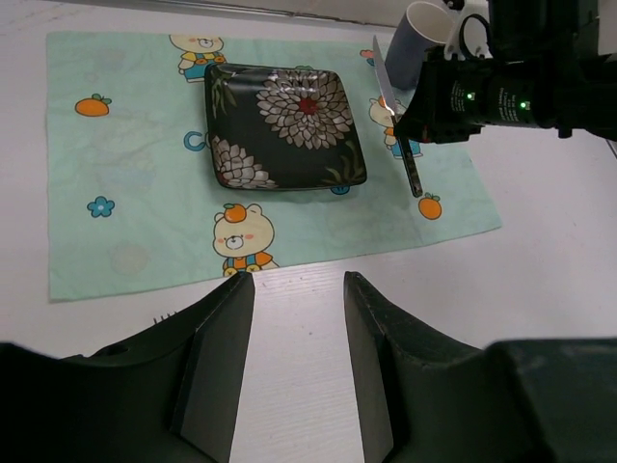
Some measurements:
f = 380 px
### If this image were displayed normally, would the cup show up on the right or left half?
Right.

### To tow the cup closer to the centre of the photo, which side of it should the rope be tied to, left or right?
Left.

